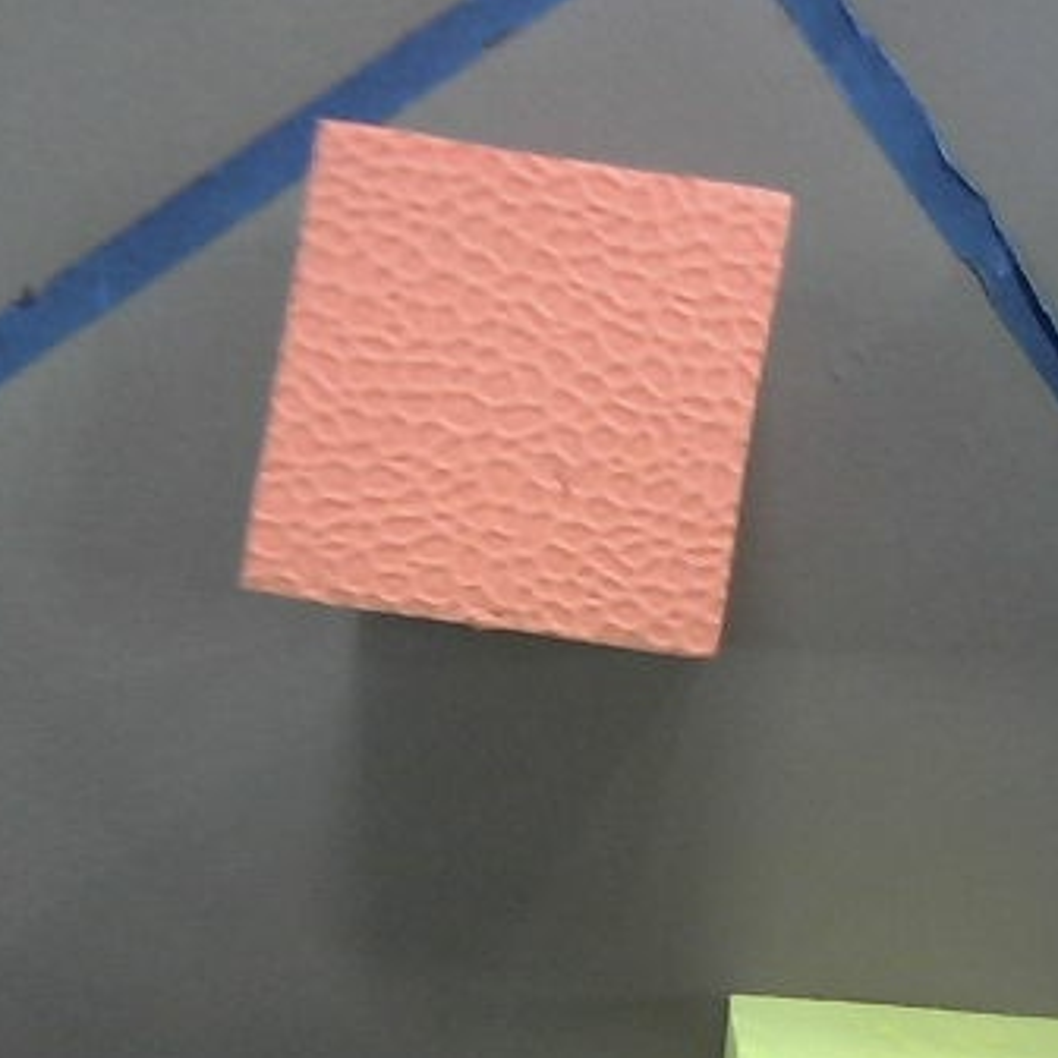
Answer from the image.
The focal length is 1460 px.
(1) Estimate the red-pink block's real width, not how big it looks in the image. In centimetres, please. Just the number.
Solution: 5.8
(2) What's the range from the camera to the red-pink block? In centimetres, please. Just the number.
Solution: 18.1
